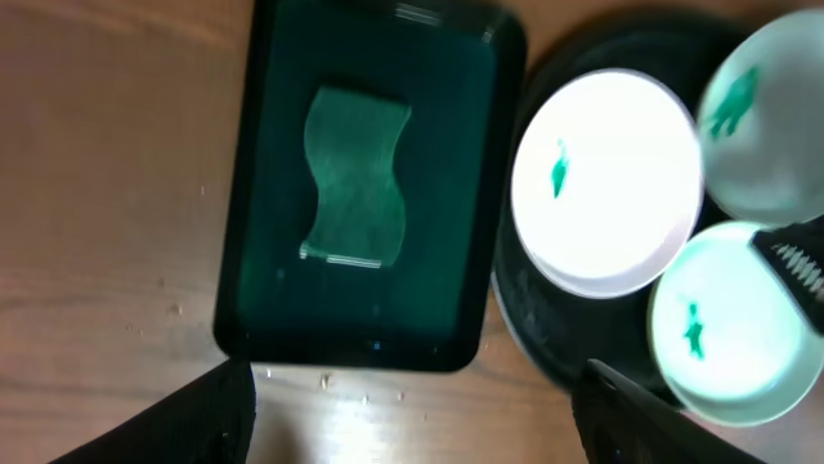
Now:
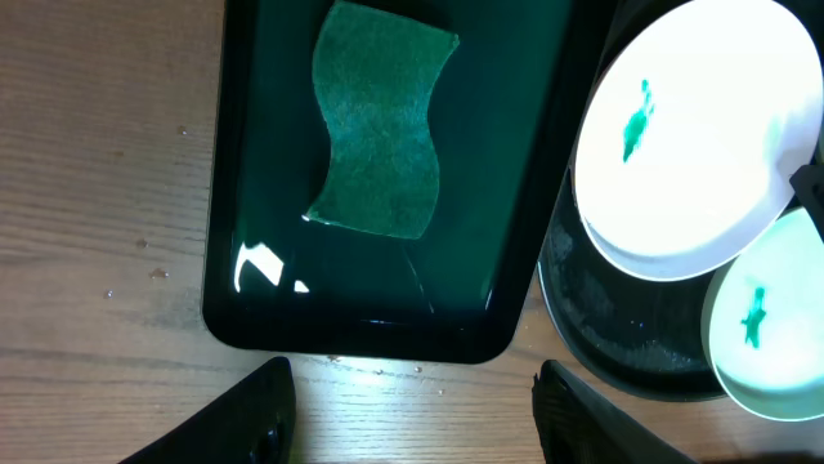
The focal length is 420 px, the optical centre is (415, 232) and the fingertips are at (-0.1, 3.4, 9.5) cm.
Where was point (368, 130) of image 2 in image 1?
[347, 180]
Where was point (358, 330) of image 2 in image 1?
[344, 350]
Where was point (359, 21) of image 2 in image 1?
[338, 100]
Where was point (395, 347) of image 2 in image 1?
[377, 362]
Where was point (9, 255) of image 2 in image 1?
[47, 296]
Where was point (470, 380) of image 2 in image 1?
[449, 407]
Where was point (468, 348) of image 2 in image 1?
[438, 361]
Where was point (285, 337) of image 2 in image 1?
[282, 352]
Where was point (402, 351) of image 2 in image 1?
[381, 361]
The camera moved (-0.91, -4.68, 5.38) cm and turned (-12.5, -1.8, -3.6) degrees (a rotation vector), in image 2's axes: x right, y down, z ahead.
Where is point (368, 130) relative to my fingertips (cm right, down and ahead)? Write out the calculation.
In image 1: (347, 180)
Lens distortion: small
With the camera's turn undone = (347, 180) rotated by (12.5, 1.8, 3.6) degrees = (364, 79)
Shift in y = 79 - 130 = -51 px
Pixels from centre = 79 - 232 = -153 px
Depth = (focal length × move down - pixels from centre × move ahead) / shift = (420 × (-4.68) - (-153) × 5.38) / (-51) = (-1965.6 - (-823.14)) / (-51) = -1142.46 / (-51) = 22.4 cm
Right of the camera = (x - centre x) × depth / focal length = (368 - 415) × 22.4 / 420 = -2.5 cm
Down from the camera = (y - centre y) × depth / focal length = (130 - 232) × 22.4 / 420 = -5.4 cm
Offset = (right, down, depth) - fingertips = (-2.5, -5.4, 22.4) - (-0.1, 3.4, 9.5) = (-2.4, -8.8, 12.9) cm
Between the fingers? no
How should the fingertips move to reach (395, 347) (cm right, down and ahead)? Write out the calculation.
In image 1: (377, 362)
Lens distortion: small
With the camera's turn undone = (377, 362) rotated by (12.5, 1.8, 3.6) degrees = (387, 264)
Shift in y = 264 - 347 = -83 px
Pixels from centre = 264 - 232 = 32 px
Depth = (focal length × move down - pixels from centre × move ahead) / shift = (420 × (-4.68) - 32 × 5.38) / (-83) = (-1965.6 - 172.16) / (-83) = -2137.76 / (-83) = 25.8 cm
Right of the camera = (x - centre x) × depth / focal length = (395 - 415) × 25.8 / 420 = -1.2 cm
Down from the camera = (y - centre y) × depth / focal length = (347 - 232) × 25.8 / 420 = 7.1 cm
Offset = (right, down, depth) - fingertips = (-1.2, 7.1, 25.8) - (-0.1, 3.4, 9.5) = (-1.1, 3.7, 16.3) cm
Between the fingers? no
